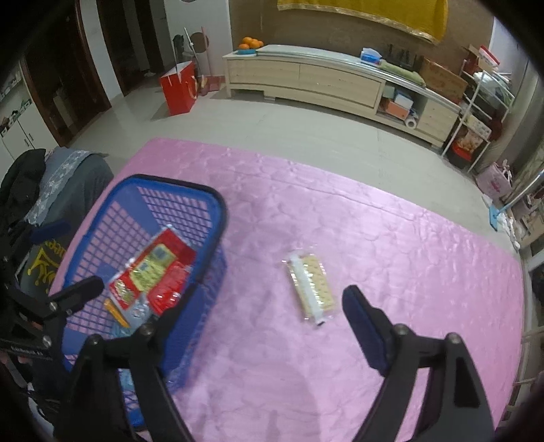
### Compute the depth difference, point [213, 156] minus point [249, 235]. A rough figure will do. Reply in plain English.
by 9 cm

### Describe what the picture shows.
A robot's gripper is above a pink table holding a small packet and a blue bin with colourful packages in it, with a low cabinet and shelving along the far side of the room.

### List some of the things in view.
Table, blue bin, snack packets, cabinet, wire shelf, red bag

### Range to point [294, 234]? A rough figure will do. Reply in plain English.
I'd say 32 cm.

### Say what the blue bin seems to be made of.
It seems to be made of plastic.

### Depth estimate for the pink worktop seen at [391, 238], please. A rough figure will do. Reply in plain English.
Roughly 31 cm from the viewpoint.

